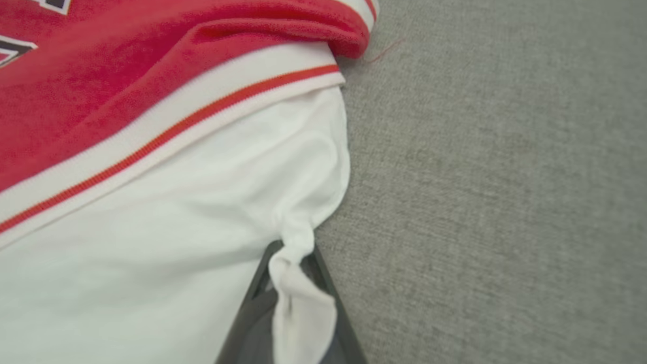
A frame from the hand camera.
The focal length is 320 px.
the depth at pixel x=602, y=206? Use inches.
4.3 inches
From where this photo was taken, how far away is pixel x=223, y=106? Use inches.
4.1 inches
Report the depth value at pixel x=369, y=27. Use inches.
5.4 inches
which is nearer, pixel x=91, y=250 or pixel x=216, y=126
pixel x=91, y=250
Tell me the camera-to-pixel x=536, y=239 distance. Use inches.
4.0 inches
